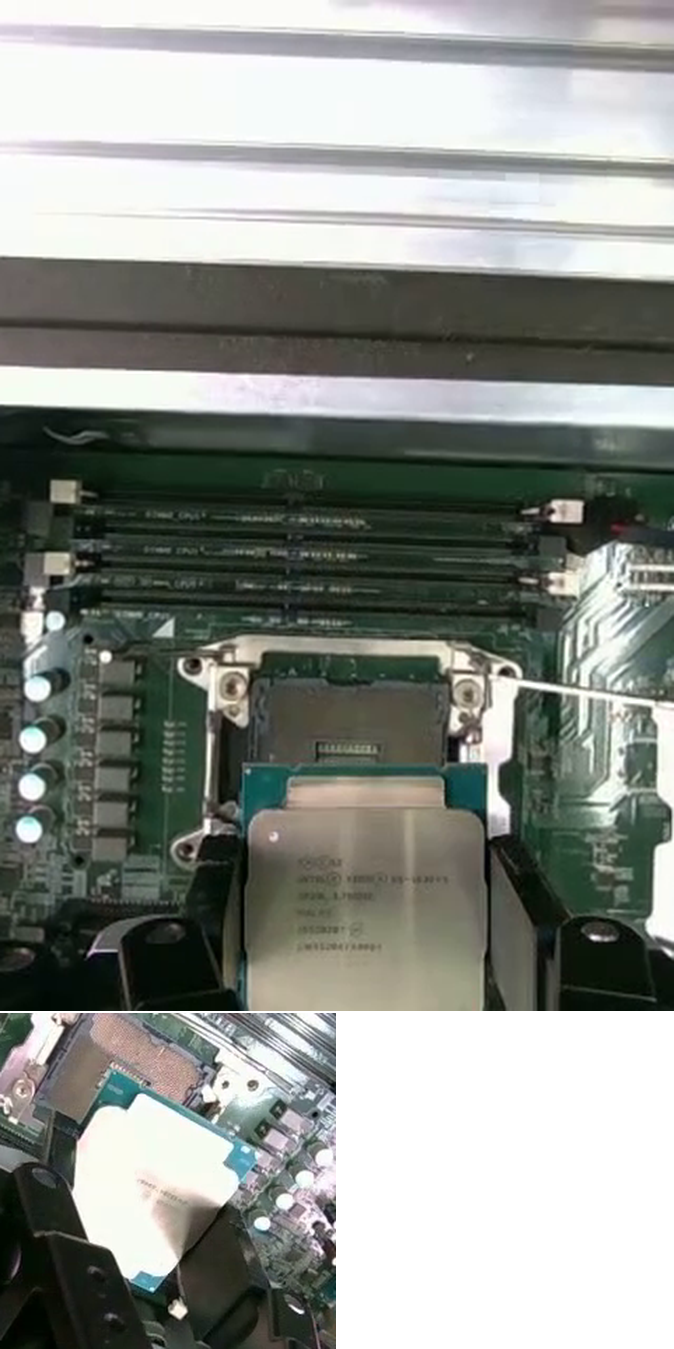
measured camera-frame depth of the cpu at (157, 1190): 0.15 m
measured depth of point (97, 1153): 0.14 m
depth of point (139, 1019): 0.23 m
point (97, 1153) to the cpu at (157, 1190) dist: 0.02 m
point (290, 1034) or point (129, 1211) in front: point (129, 1211)
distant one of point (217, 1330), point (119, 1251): point (119, 1251)
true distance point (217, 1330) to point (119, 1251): 0.04 m
